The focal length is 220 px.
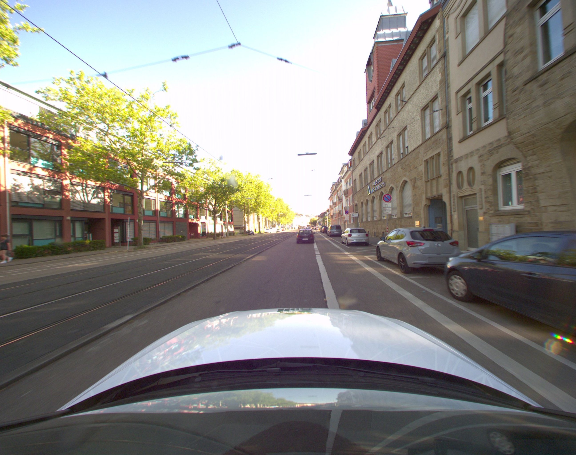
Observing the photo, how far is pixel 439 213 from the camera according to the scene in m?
14.0

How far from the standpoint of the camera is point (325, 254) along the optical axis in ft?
38.8

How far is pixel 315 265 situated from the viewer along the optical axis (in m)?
8.48

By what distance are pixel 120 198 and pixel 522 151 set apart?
1510 inches

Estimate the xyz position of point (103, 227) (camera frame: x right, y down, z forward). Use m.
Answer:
(-19.60, 0.16, 22.42)

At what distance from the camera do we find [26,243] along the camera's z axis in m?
16.5

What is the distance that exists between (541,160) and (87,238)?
3022cm

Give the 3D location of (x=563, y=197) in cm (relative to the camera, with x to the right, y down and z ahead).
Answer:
(770, -80, 612)

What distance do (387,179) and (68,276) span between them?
71.8 ft

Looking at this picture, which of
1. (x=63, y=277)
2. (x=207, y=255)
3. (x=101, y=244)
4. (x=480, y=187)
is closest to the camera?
(x=63, y=277)

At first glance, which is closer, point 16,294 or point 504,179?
point 16,294

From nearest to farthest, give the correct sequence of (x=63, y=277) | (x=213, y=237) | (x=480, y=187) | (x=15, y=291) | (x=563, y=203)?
(x=15, y=291)
(x=563, y=203)
(x=63, y=277)
(x=480, y=187)
(x=213, y=237)

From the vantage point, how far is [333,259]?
10122 mm

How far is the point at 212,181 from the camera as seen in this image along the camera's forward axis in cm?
3309

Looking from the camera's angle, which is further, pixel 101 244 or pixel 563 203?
pixel 101 244

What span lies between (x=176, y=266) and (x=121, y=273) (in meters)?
1.75

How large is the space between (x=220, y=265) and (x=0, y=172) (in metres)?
19.3

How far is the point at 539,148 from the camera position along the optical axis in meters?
6.27

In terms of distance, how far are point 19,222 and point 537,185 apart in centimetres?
2956

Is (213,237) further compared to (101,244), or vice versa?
(213,237)

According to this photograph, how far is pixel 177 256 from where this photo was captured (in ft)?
40.2

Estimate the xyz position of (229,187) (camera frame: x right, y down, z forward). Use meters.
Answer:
(-9.59, -5.83, 32.89)

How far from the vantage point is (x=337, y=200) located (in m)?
54.7
